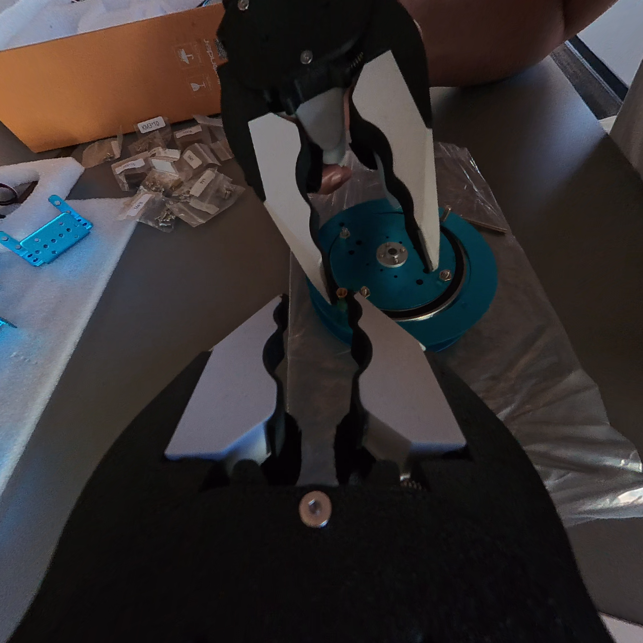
For the dark table seen at (208, 278) and the blue disc seen at (470, 278), how much farther from the camera is the first, in cm? No need to be exact. 5cm
What's farther from the viewpoint: the silver hub seen at (391, 253) or the cardboard box seen at (87, 80)? the cardboard box
Please determine whether the blue bracket seen at (52, 236) is closer to the camera than the brass post seen at (342, 291). no
Could you work out the distance between the brass post seen at (342, 291) and the dark table seen at (208, 278), in cm? No need to be exact. 12cm
Depth-wise, which is further back, the brass nut seen at (445, 275) or the spot at (606, 63)? the spot at (606, 63)
